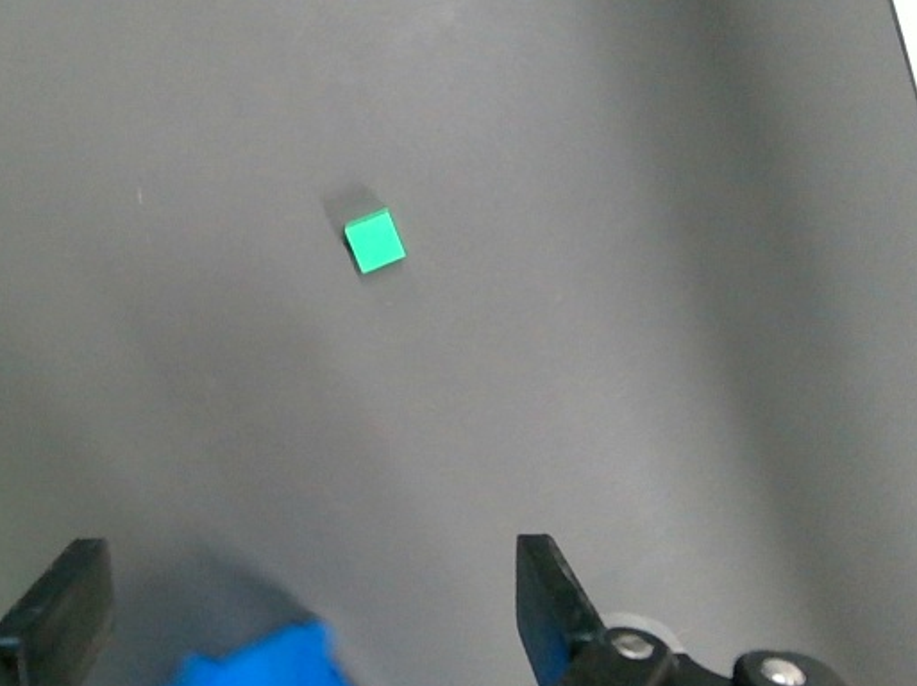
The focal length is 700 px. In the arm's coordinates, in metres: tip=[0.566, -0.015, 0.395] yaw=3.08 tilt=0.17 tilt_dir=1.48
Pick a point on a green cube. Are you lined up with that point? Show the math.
Green cube: pixel (376, 242)
Spot straight below the gripper: (348, 272)
Offset right in the picture ≈ 0.022 m
Offset up in the picture ≈ 0.025 m
Picture right, in the arm's axes = (cos(yaw), sin(yaw)) = (cos(3.08), sin(3.08)) = (-0.998, 0.062)
Picture up, in the arm's axes = (-sin(yaw), cos(yaw)) = (-0.062, -0.998)
Move = offset right × picture right + offset up × picture up = 0.022 × (-0.998, 0.062) + 0.025 × (-0.062, -0.998) = (-0.024, -0.024) m
Goal = tip + move = (0.566, -0.015) + (-0.024, -0.024) = (0.542, -0.039) m
Length of the move = √((-0.024)² + (-0.024)²) = 0.034 m
Lined up (within 0.02 m)? 0.034 ≥ 0.02, so no
